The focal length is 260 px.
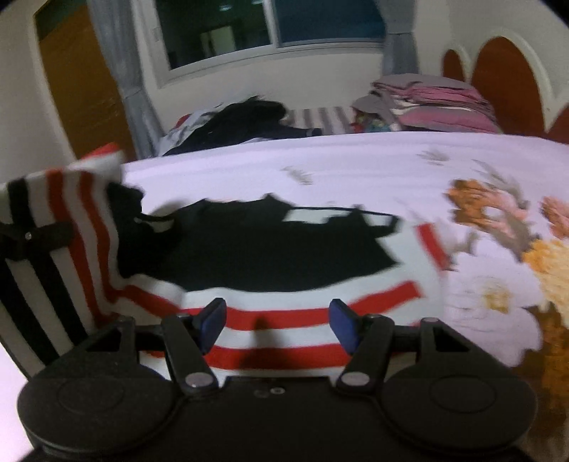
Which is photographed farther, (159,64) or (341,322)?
(159,64)

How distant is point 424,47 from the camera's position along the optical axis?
1.191 metres

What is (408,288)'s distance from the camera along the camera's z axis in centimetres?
19.0

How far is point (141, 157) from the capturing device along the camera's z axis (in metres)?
1.771

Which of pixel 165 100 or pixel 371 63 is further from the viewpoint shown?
pixel 165 100

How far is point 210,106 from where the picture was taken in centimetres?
166.2

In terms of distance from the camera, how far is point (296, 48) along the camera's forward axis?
1.410 metres

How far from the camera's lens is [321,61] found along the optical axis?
1426mm

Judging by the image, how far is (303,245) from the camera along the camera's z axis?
10.14 inches

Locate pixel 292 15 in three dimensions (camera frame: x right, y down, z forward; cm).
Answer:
(9.8, -149.5, 126.8)

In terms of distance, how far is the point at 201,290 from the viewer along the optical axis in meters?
0.224

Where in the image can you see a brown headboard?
[508, 82]

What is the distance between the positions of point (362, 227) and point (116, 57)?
202.3cm

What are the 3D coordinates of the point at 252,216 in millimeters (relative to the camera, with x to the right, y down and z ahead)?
(-30, -30, 314)

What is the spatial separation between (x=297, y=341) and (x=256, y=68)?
5.907ft

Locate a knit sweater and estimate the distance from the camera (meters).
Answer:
(267, 248), 0.265 meters

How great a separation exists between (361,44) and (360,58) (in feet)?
0.362

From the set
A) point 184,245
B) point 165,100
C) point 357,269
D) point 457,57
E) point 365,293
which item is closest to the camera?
point 365,293

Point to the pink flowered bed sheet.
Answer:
[355, 167]

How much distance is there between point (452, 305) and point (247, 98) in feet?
4.776
